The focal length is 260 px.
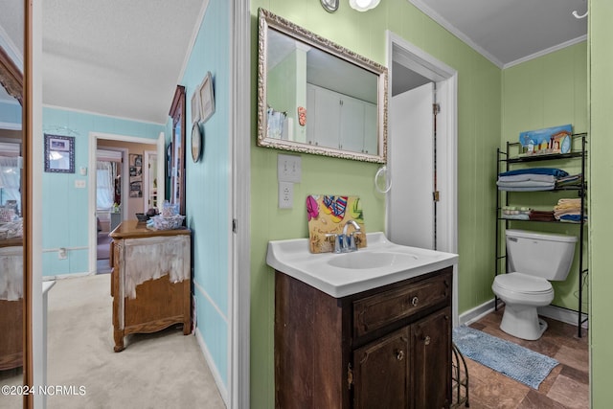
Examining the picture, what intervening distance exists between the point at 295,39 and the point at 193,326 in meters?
2.27

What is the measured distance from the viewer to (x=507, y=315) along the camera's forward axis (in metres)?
2.19

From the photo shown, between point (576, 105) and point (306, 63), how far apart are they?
256 centimetres

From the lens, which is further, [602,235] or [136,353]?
[136,353]

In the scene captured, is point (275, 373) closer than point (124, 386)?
Yes

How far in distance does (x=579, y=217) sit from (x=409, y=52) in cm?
186

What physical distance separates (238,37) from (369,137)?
34.4 inches

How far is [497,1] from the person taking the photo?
1860 millimetres

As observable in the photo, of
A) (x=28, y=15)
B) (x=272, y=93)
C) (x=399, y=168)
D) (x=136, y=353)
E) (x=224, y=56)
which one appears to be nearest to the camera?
(x=28, y=15)

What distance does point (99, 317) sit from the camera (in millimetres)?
2531

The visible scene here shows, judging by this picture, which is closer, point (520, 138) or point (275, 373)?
point (275, 373)

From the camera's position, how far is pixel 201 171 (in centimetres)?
209

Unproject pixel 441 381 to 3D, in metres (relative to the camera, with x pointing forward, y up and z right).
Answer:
(1.22, -0.82, 0.63)

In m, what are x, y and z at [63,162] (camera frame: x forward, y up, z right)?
(3.79, 0.61, -3.49)

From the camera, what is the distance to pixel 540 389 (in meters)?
1.53

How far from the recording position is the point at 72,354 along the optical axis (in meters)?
1.89

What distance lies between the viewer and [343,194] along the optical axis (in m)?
1.51

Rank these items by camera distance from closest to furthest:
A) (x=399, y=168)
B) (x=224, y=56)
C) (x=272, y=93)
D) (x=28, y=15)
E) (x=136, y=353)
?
(x=28, y=15) → (x=272, y=93) → (x=224, y=56) → (x=136, y=353) → (x=399, y=168)

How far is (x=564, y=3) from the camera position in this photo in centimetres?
188

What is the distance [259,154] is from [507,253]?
262 cm

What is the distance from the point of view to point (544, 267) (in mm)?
2256

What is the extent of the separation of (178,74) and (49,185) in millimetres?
2635

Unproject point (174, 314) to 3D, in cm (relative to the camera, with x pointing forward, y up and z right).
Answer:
(221, -93, -111)
